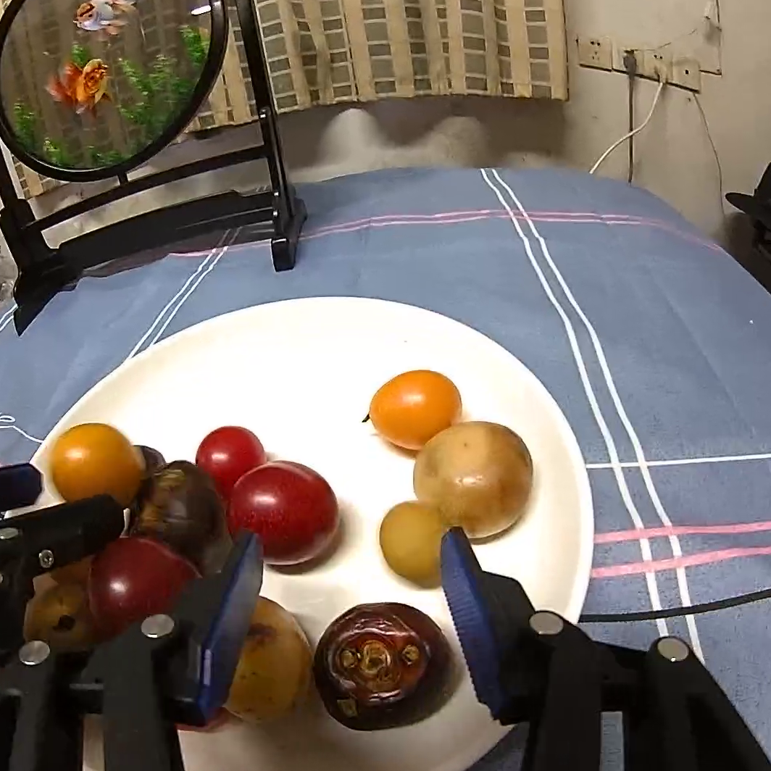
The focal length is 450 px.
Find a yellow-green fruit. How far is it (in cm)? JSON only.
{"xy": [414, 527], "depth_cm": 14.5}
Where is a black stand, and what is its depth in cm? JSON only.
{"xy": [48, 269], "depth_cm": 43.9}
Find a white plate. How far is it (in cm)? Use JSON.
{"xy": [289, 370], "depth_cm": 24.5}
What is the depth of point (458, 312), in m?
0.268
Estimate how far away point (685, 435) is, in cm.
17.2
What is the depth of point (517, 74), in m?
0.637
